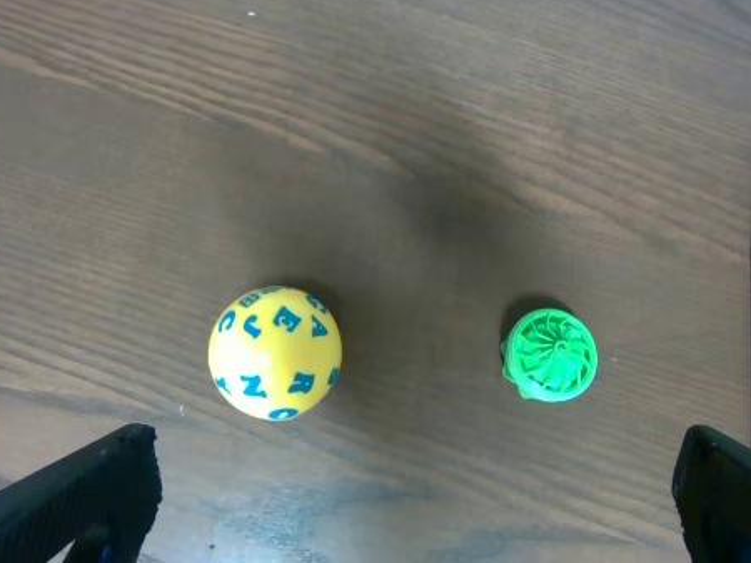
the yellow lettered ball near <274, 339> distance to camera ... 249 millimeters
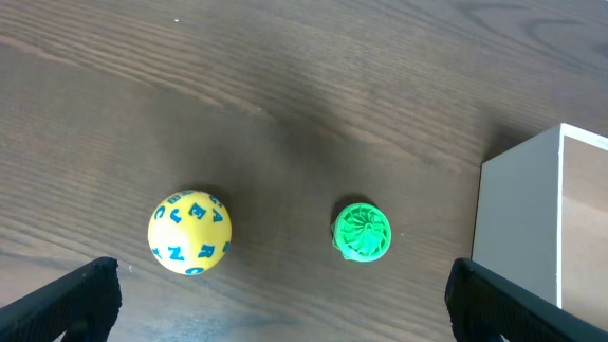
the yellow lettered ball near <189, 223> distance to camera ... 253 millimeters
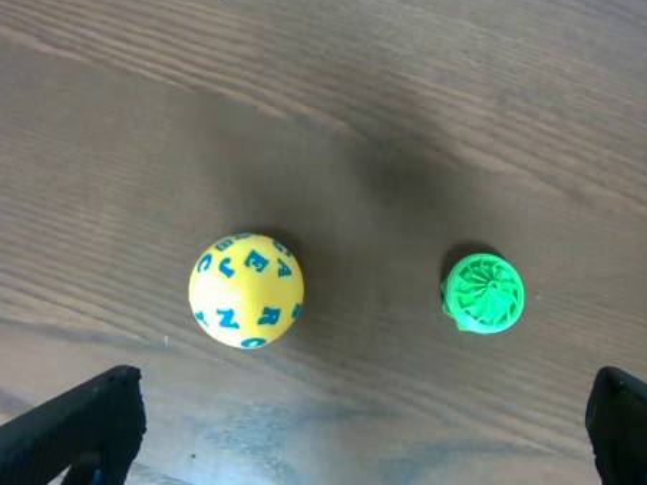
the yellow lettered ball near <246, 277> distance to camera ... 248 millimeters
